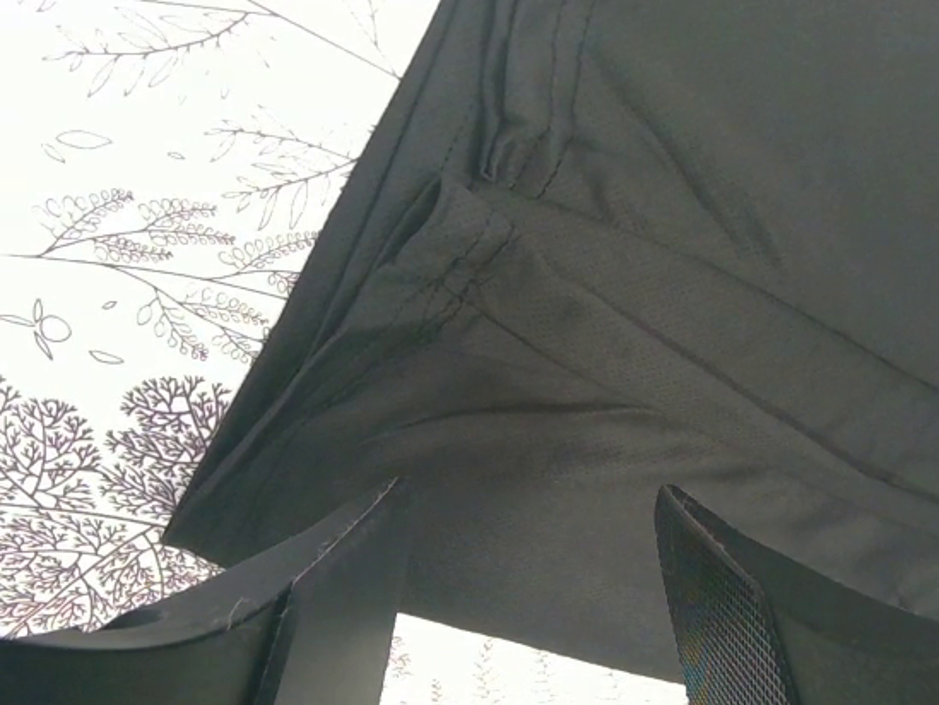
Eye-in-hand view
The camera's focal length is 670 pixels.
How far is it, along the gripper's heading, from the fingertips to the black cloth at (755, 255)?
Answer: 65 millimetres.
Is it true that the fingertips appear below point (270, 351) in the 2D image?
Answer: Yes.
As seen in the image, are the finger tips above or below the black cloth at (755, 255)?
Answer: Below.
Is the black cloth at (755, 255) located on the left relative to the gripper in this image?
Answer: No.
